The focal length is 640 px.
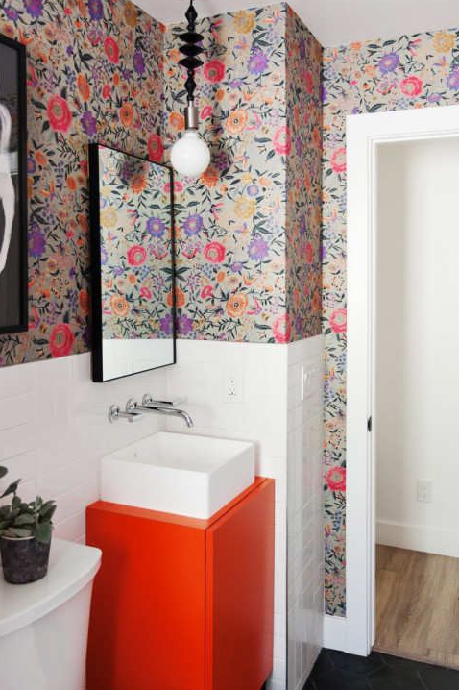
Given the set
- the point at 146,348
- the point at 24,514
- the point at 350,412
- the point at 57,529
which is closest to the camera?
the point at 24,514

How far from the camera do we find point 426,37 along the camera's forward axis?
2.40 m

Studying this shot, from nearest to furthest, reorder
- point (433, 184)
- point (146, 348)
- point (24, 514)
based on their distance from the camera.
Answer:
point (24, 514)
point (146, 348)
point (433, 184)

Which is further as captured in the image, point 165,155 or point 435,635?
point 435,635

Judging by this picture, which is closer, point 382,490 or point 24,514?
point 24,514

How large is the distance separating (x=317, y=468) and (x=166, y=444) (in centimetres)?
64

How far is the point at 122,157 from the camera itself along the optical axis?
6.58 feet

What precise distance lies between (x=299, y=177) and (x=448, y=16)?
2.54ft

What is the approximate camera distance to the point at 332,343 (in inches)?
104

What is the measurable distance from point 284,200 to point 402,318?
1.57m

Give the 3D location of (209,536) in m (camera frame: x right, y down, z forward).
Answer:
(-0.05, 0.52, 1.78)

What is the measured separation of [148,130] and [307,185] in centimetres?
62

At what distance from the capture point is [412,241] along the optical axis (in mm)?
3431

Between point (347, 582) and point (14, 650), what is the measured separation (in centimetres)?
164

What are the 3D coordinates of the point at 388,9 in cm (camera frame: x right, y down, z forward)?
(55, -117, 219)

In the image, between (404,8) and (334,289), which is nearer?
(404,8)

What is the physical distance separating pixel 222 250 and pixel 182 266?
17cm

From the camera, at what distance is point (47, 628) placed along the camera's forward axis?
4.70 feet

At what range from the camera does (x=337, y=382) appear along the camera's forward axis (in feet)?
8.67

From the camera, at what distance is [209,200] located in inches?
89.8

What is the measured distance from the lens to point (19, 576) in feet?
4.79

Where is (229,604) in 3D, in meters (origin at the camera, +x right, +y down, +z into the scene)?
(0.00, 0.74, 1.89)

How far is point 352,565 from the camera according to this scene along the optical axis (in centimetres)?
266
